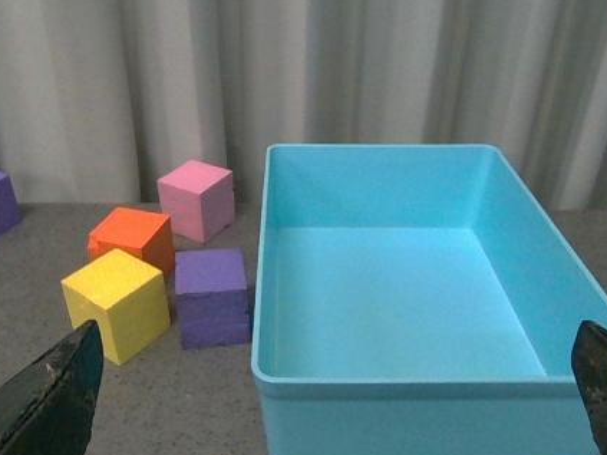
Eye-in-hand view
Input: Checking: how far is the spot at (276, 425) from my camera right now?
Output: 353 mm
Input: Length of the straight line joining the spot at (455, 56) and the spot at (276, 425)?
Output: 484 mm
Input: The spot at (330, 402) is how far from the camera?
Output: 340 mm
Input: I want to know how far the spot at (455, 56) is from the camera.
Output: 661 mm
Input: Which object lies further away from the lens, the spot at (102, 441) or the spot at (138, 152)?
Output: The spot at (138, 152)
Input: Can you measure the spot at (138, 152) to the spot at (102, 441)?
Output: 404 mm
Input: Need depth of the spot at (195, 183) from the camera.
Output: 625 mm
